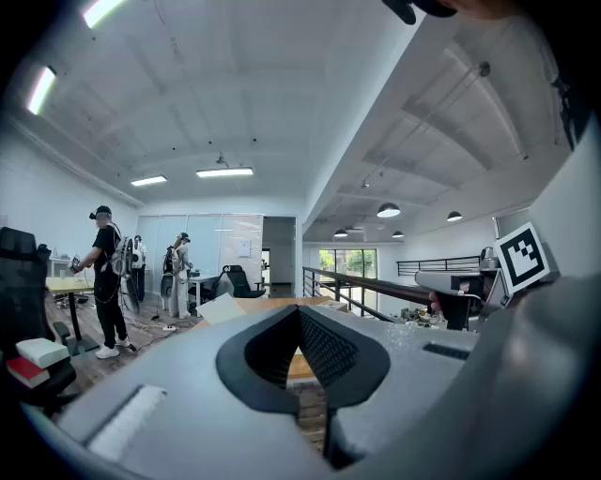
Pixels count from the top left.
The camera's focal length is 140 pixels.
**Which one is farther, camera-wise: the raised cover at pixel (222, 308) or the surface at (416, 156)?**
the surface at (416, 156)

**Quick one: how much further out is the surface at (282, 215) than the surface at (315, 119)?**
154 cm

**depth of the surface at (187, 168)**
308 cm

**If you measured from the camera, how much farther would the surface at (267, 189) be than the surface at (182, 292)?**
174 cm

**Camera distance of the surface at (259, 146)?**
283 cm

